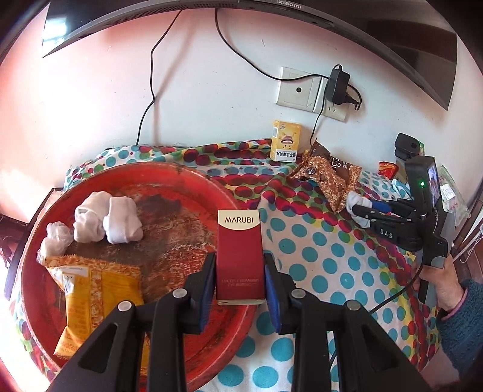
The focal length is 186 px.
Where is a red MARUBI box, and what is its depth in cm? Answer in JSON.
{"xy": [239, 256], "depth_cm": 10.0}
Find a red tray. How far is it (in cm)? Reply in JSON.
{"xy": [193, 178], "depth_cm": 26.3}
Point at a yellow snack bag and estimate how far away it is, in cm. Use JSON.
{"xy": [90, 290], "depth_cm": 10.5}
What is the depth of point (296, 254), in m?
0.229
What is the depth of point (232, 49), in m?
0.247
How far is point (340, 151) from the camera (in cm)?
40.5
